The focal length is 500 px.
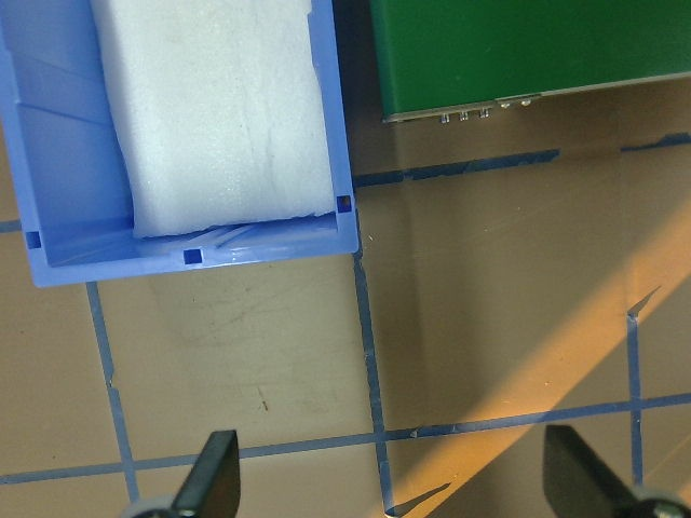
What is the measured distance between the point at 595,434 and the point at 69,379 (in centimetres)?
48.5

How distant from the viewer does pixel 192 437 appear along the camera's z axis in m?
0.461

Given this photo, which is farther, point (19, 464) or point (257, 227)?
point (19, 464)

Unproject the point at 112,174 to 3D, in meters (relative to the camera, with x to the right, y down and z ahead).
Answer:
(-0.181, -0.067, 0.384)

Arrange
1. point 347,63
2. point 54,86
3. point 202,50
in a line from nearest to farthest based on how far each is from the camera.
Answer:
1. point 54,86
2. point 202,50
3. point 347,63

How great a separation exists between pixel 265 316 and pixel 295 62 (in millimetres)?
214

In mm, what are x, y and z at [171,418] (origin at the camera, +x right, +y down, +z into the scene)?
(-162, 144, 458)

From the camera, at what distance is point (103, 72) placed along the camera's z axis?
0.391m

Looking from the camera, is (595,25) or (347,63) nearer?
(595,25)

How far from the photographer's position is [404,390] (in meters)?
0.456

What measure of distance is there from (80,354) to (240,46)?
11.84 inches

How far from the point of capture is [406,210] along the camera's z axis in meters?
0.431

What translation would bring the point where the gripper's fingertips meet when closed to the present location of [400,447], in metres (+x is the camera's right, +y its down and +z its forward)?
(0.035, 0.115, 0.304)

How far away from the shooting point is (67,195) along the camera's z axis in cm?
32.4

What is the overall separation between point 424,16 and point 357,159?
122mm

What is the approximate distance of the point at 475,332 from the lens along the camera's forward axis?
44.8 cm

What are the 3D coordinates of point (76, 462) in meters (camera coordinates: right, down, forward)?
(-0.253, 0.187, 0.464)

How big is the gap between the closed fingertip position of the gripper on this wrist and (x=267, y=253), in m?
0.161

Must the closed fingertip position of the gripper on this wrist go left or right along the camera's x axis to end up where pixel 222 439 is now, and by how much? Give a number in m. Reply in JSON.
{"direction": "left", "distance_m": 0.047}

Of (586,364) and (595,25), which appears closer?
(595,25)

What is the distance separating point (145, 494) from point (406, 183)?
37.6 cm

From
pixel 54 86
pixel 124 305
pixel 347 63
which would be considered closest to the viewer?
pixel 54 86

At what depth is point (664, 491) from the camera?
1.553ft

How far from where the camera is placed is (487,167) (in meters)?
0.426

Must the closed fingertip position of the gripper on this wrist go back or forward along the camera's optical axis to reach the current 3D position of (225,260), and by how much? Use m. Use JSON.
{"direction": "forward", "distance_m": 0.132}

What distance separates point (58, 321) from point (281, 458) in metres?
0.235

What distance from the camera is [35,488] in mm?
467
